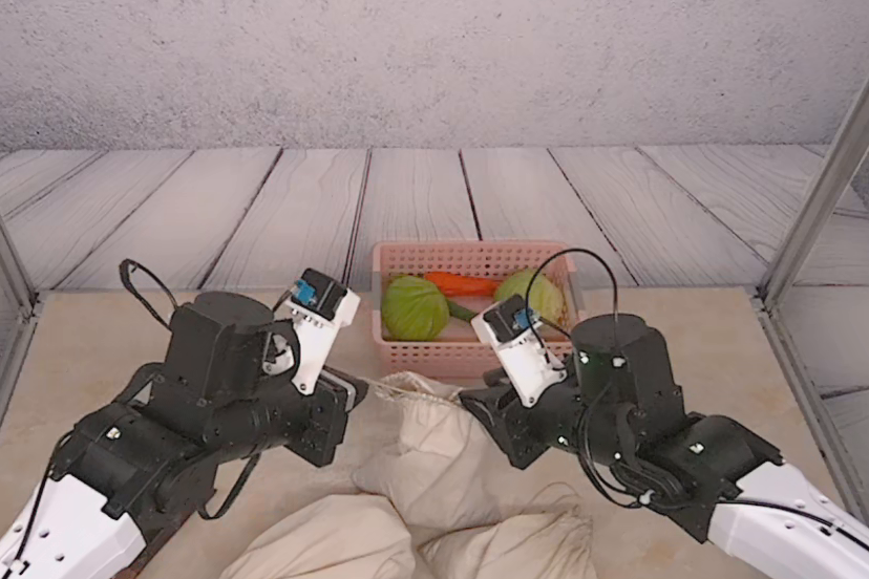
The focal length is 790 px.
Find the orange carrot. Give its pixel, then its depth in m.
(448, 281), 1.231 m
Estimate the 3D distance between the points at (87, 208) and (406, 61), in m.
0.508
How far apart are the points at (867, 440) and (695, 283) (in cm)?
33.7
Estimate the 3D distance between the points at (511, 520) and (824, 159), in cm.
68.6
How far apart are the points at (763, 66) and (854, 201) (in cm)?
24.4
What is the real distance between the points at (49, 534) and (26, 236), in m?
0.842
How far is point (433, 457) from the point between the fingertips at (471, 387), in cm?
8.1
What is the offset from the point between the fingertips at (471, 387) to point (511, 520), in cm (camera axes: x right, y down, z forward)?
5.5, 15.0, 7.8
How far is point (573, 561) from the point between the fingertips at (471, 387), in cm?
22.4
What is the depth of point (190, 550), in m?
0.959
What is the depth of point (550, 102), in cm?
102.8
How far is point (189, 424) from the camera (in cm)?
53.3
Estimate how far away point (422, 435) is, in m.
0.781
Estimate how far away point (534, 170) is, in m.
1.108
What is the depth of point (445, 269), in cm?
123.5
